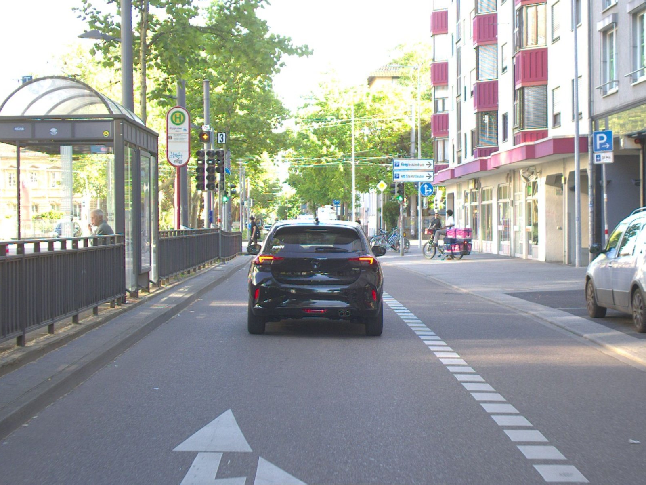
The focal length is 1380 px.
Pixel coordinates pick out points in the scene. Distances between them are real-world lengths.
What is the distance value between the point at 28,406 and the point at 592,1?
3505 cm

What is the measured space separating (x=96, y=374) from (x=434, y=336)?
18.8 ft

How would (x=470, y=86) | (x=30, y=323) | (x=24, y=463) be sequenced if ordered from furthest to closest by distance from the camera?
(x=470, y=86), (x=30, y=323), (x=24, y=463)

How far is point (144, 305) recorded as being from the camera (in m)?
19.2

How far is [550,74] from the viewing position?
46572 millimetres

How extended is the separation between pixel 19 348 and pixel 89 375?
2.37 ft

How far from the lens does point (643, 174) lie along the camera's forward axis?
1554 inches

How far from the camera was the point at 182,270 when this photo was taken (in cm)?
2554

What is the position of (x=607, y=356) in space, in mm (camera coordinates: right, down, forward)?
(3086, 1228, 14992)

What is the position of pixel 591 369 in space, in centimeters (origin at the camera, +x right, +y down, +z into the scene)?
(267, 125, 1371)

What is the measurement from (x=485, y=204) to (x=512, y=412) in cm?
5586

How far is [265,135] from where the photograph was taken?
5360 cm

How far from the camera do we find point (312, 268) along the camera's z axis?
16.4 m

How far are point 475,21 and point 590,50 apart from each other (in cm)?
2733

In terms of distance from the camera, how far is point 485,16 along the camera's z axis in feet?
215

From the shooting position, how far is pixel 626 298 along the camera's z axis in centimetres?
1904

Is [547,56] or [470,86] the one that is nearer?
[547,56]

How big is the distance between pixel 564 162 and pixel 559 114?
1.75 m

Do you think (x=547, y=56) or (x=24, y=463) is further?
(x=547, y=56)

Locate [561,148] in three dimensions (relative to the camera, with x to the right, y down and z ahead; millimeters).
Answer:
(7120, -2773, 41255)

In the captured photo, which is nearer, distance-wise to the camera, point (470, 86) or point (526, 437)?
point (526, 437)

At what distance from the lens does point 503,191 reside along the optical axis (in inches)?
2356

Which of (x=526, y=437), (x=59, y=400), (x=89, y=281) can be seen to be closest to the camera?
(x=526, y=437)
